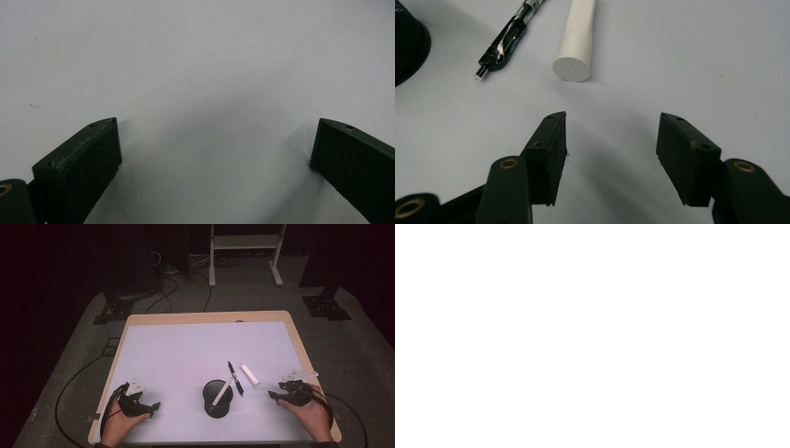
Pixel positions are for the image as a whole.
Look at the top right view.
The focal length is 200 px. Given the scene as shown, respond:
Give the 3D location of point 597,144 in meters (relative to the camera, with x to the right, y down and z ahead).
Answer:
(0.004, 0.020, 0.132)

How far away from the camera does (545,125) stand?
0.09 meters

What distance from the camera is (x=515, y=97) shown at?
146 millimetres

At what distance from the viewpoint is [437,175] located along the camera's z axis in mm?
124

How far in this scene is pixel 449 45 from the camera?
166mm

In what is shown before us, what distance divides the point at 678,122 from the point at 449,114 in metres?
0.15

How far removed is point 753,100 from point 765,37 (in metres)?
0.07

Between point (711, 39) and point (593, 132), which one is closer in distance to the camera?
point (593, 132)

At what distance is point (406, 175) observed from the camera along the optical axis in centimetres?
12.4

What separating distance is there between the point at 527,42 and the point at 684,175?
0.15 m

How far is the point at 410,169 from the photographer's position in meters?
0.12

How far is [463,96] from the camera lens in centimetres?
14.6

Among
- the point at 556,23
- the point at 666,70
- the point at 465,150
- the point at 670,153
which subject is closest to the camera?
the point at 670,153

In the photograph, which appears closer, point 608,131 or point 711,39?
point 608,131

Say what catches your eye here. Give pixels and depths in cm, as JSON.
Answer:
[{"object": "black pen", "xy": [507, 39], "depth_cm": 15.7}, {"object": "white cylinder", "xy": [577, 39], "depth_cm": 13.6}]

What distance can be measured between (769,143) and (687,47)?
0.293 ft

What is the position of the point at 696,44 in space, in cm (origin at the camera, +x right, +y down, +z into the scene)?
(8.6, -5.6, 16.6)

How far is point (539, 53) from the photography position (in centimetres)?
16.2
